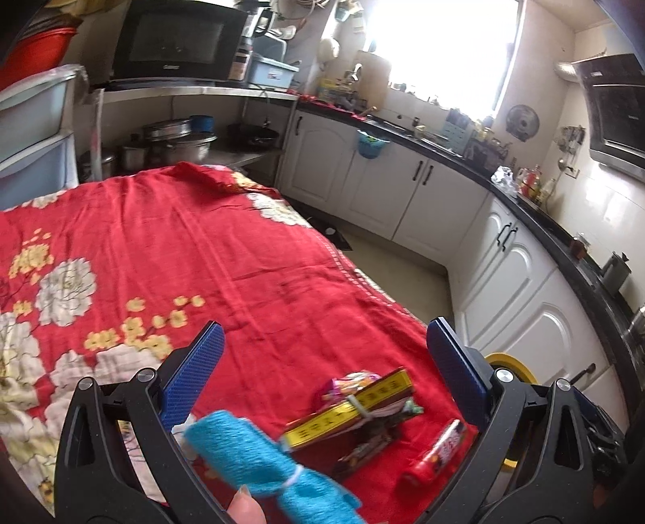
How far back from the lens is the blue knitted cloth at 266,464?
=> The depth is 128 mm.
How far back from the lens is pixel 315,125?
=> The depth is 1338 mm.
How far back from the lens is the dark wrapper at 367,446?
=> The depth is 176 mm.
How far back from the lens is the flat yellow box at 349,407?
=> The depth is 183 mm.
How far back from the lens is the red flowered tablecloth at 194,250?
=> The depth is 320 mm.
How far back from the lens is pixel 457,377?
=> The depth is 77 mm.
